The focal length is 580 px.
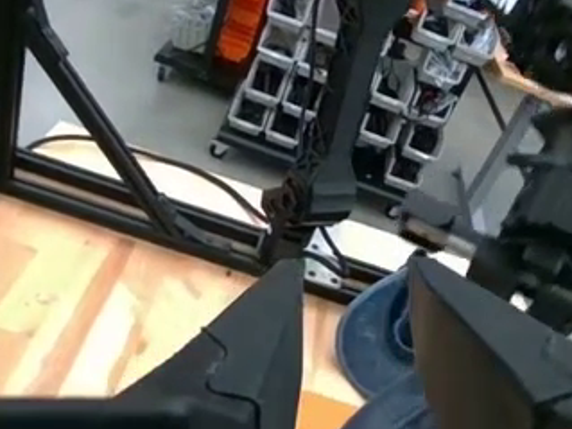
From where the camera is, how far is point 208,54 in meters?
2.817

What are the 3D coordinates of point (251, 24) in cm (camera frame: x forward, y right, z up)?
(266.9, -15.9, 89.1)

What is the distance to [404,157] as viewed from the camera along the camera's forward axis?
96.84 inches

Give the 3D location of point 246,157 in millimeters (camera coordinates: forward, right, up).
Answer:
(2540, -172, 254)

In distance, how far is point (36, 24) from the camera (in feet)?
1.922

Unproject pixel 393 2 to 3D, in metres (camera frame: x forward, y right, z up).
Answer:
(0.558, 0.106, 0.209)

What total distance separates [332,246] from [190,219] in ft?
0.624

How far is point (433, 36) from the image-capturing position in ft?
7.145

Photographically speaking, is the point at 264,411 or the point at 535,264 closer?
the point at 264,411

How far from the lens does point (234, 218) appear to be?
0.787m

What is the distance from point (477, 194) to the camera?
2.843 meters

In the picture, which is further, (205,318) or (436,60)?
(436,60)

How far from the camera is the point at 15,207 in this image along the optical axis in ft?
2.291

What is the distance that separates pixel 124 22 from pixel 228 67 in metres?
0.826

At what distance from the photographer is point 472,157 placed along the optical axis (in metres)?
3.359

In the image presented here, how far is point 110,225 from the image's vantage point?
0.720m

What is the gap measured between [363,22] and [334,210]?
8.57 inches

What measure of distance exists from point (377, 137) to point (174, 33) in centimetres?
125.9

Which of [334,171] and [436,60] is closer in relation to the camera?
[334,171]

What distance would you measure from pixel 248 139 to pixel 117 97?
63.4 centimetres

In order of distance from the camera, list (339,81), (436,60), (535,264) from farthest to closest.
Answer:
(436,60)
(339,81)
(535,264)

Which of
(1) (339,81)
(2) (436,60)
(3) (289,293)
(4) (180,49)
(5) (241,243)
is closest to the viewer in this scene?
(3) (289,293)

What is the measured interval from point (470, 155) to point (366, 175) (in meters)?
1.125
